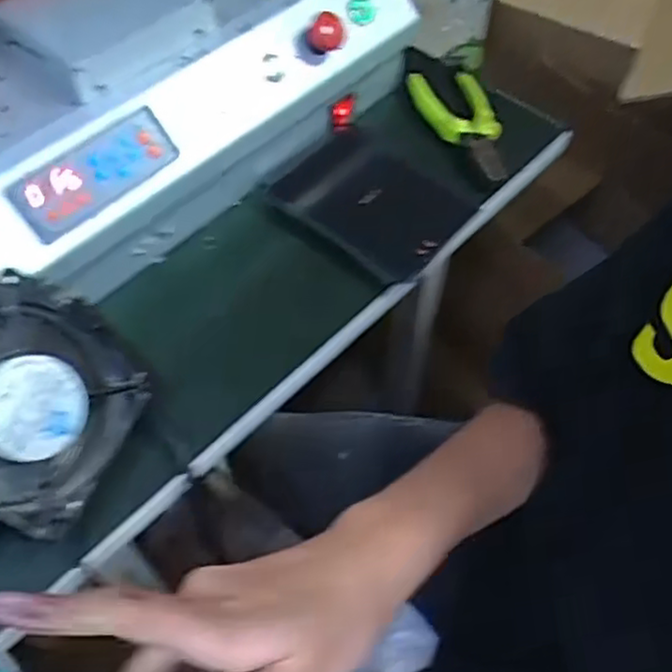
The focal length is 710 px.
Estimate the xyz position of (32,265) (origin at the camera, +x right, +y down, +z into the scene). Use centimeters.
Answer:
(-19.4, -4.5, 45.1)

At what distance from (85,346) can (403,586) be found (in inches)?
9.93

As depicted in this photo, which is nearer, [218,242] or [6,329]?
[6,329]

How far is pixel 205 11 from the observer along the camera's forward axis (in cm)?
50.0

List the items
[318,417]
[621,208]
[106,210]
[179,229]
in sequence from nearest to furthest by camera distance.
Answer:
[106,210] < [179,229] < [318,417] < [621,208]

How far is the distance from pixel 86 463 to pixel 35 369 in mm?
71

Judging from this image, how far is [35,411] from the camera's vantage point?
406mm

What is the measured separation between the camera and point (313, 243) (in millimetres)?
554

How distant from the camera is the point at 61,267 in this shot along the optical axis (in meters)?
0.463

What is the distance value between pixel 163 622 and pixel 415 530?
12.5 centimetres

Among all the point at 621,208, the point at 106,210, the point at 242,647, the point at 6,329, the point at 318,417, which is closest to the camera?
the point at 242,647

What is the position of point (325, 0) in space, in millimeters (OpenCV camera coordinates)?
(-8, -254, 536)

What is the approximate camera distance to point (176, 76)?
494 mm

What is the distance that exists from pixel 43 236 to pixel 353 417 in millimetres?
384

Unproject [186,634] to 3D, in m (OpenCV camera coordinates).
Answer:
(-0.054, 0.107, 0.253)

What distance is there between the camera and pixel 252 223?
22.38 inches

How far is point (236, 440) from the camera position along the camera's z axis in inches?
18.79

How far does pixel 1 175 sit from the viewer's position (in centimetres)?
44.8

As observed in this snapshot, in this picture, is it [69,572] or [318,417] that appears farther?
[318,417]

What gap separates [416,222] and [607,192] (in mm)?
554

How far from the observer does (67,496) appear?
423 millimetres

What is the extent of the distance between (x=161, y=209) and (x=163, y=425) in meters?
0.153
